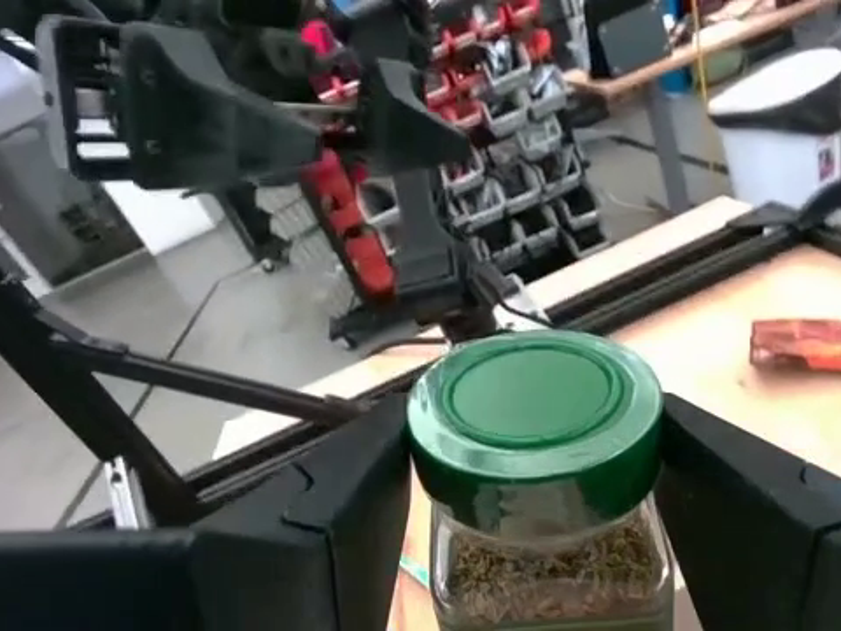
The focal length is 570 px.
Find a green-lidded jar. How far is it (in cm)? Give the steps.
Position in the image: (533, 409)
Edge pixels: (429, 491), (654, 477)
Size in pixels = sqrt((654 - 429)^2 + (491 - 477)^2) = 225 px
Actual size ≈ 3.5 cm
Depth = focal length * actual size / size in pixels = 570 * 3.5 / 225 = 8.9 cm
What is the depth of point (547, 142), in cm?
208.6
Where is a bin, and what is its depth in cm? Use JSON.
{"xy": [775, 114], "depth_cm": 176.7}
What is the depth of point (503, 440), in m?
0.086
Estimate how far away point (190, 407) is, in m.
2.816
